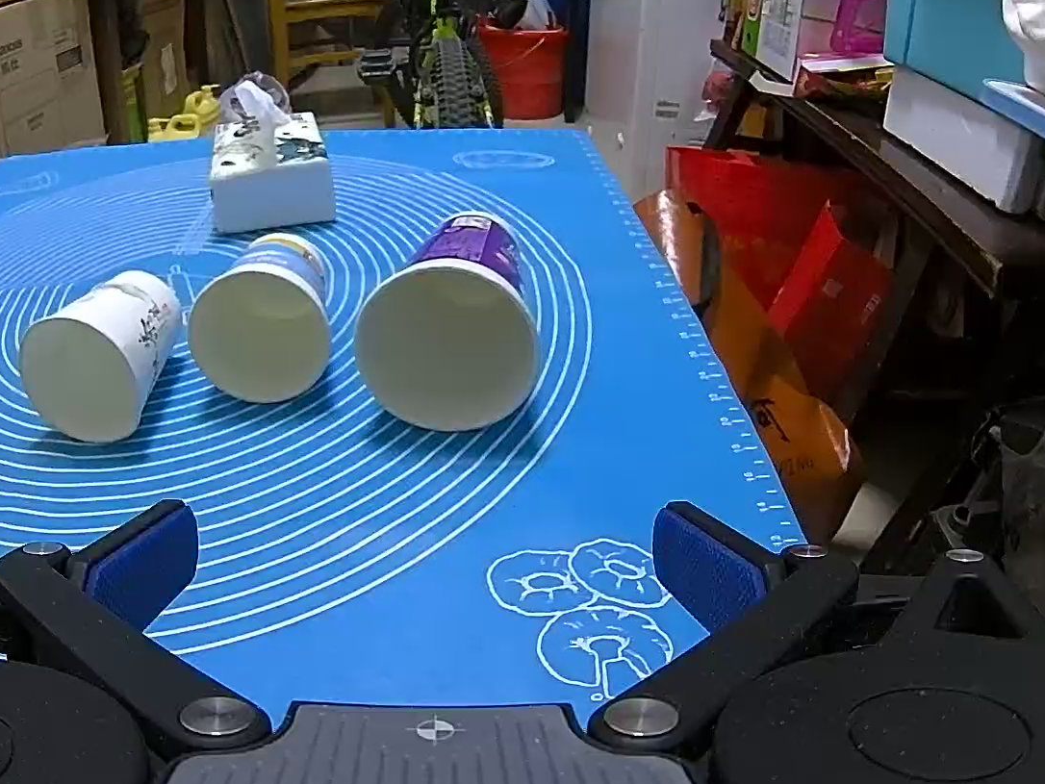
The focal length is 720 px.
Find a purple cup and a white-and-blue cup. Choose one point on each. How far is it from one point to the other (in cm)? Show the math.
Purple cup: at (449, 326), depth ≈ 30.2 cm
White-and-blue cup: at (262, 318), depth ≈ 32.5 cm
Offset in the image plane ≈ 8.5 cm
Depth offset = 32.5 - 30.2 = 2.3 cm
Distance = √(offset in the image plane² + depth offset²) = √(8.5² + 2.3²) = 8.8 cm
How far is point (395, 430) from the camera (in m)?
0.329
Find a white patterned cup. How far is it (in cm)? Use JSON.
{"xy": [101, 355], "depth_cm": 29.6}
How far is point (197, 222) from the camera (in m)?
0.532
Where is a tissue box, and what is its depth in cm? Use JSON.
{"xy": [271, 182], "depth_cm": 49.4}
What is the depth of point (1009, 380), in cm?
55.2
